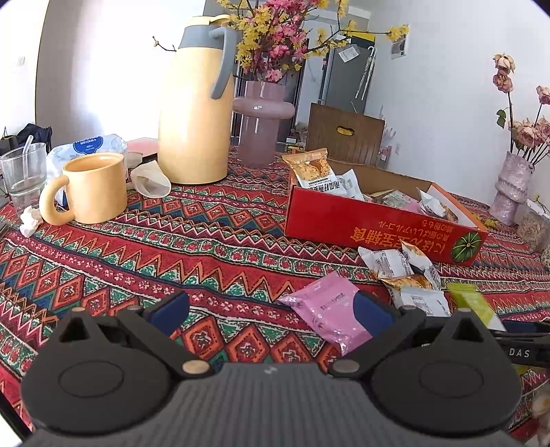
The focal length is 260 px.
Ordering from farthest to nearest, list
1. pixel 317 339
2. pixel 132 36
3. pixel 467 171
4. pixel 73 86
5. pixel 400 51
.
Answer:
1. pixel 73 86
2. pixel 132 36
3. pixel 400 51
4. pixel 467 171
5. pixel 317 339

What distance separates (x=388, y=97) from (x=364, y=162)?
137.2 cm

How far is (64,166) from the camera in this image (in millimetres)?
262

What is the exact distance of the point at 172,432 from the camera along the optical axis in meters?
0.04

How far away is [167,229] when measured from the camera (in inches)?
12.15

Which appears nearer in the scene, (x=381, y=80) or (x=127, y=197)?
(x=127, y=197)

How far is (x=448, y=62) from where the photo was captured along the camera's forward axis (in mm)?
1058

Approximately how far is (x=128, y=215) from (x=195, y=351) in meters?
0.24

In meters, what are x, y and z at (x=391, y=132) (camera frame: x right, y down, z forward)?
(1.061, -0.857, 1.997)

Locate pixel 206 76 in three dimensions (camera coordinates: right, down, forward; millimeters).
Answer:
(-105, -245, 353)

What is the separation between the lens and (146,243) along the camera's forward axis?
27.4 cm

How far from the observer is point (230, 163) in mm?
585

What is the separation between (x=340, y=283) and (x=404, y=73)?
7.519 feet

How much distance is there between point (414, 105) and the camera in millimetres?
1575

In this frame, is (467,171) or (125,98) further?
(125,98)

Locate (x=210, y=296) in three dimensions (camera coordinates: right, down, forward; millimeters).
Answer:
(-56, 60, 221)

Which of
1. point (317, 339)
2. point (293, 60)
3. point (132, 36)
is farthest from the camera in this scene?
point (132, 36)

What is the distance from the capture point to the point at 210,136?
408 mm

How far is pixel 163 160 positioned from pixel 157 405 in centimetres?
45.0

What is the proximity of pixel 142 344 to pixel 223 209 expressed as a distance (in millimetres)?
313

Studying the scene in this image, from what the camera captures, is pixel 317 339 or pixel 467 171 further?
pixel 467 171

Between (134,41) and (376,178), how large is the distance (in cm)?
315.4

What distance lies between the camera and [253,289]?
241mm
